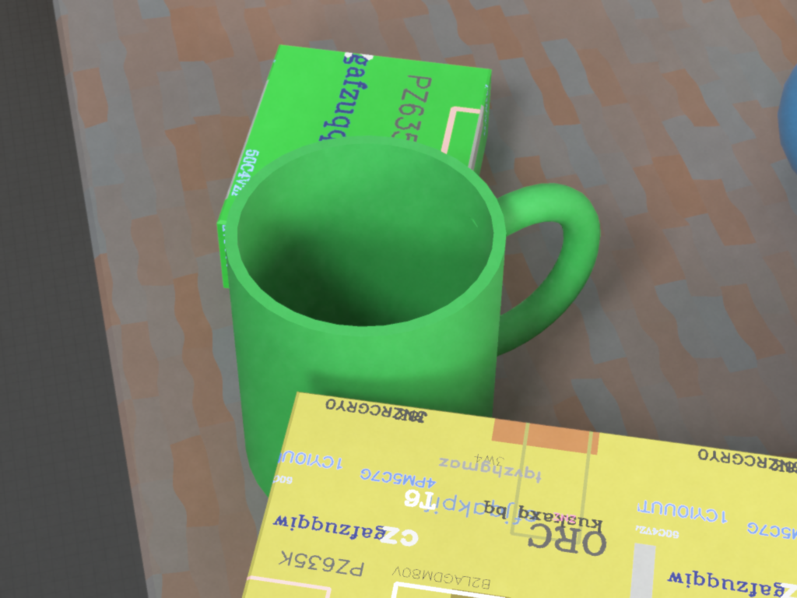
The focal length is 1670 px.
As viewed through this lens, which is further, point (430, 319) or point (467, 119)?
point (467, 119)

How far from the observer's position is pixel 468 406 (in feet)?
1.362

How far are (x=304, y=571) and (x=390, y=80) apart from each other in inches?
8.38

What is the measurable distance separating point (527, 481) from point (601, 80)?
0.768ft

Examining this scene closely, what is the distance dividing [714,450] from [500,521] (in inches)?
2.03

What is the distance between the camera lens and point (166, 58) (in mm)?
569

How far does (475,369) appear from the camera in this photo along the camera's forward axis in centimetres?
40.7

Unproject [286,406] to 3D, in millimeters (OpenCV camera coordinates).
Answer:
(-27, 26, 406)

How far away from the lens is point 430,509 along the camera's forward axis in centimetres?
35.6

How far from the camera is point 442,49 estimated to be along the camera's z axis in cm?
57.3

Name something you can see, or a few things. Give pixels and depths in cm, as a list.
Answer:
- mug [384, 267]: 45.5 cm

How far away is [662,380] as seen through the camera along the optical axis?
474mm

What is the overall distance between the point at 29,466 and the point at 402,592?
126.5cm

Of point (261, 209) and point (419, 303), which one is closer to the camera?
point (261, 209)

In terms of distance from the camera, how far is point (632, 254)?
0.508m

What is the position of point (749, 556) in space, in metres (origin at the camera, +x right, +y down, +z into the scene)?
(0.074, 0.054, 0.349)

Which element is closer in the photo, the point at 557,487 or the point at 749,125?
the point at 557,487

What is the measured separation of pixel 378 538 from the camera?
13.82 inches
